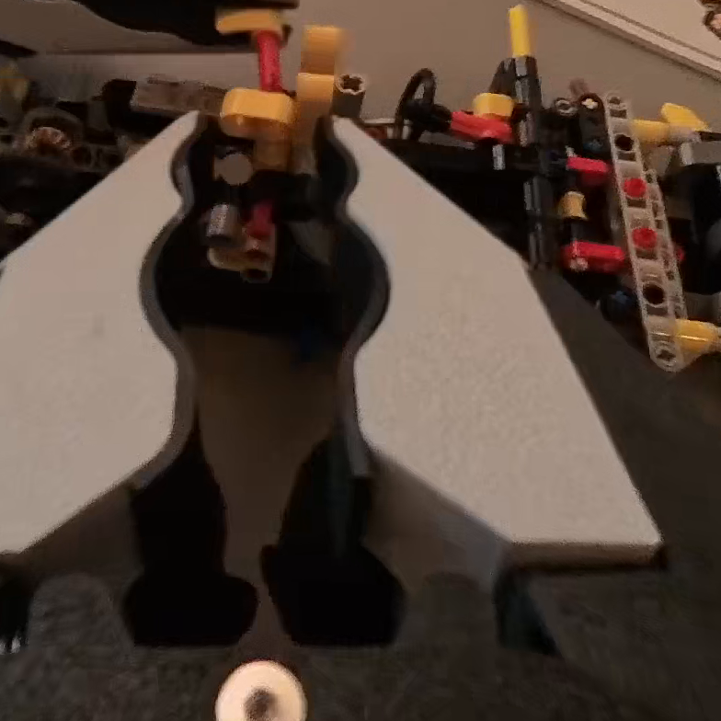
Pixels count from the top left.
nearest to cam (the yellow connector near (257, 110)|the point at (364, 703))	point at (364, 703)
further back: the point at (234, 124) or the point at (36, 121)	point at (36, 121)
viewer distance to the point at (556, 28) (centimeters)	26.3
